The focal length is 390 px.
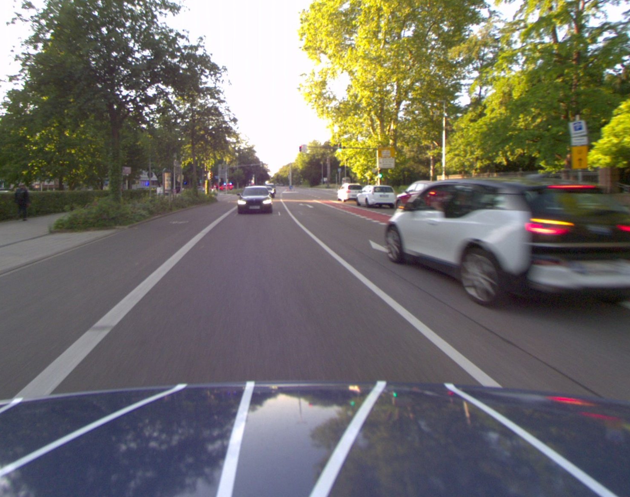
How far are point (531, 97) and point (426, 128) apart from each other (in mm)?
24214

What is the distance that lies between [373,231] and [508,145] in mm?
16581

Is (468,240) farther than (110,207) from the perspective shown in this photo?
No

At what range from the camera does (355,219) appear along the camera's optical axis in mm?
17688

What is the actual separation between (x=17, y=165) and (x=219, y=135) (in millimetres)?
14404

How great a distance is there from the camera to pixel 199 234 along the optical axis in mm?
12685

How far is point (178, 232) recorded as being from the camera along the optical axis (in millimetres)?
13455

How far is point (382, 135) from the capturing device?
4281 cm

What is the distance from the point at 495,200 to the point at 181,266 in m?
5.70

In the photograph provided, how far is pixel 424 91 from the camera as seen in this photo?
3876cm

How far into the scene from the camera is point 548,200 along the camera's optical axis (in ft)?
14.3

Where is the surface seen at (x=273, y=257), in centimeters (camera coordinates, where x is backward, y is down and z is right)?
(-886, 18, -100)

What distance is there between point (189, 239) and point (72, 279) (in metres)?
4.90

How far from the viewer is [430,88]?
126ft

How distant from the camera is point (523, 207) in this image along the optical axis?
4.60 metres

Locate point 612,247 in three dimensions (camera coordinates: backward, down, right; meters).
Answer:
(-3.95, -0.06, 2.56)

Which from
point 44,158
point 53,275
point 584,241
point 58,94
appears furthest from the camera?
point 44,158

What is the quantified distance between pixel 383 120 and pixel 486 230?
42133 mm

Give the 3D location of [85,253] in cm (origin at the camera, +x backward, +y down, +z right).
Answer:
(-925, 18, -592)

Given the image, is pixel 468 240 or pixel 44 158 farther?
pixel 44 158

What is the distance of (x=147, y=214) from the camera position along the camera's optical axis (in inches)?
700

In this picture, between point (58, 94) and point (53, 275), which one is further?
point (58, 94)

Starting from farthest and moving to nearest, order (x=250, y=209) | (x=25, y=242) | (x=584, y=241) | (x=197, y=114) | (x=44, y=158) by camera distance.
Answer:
(x=197, y=114) > (x=44, y=158) > (x=250, y=209) > (x=25, y=242) > (x=584, y=241)
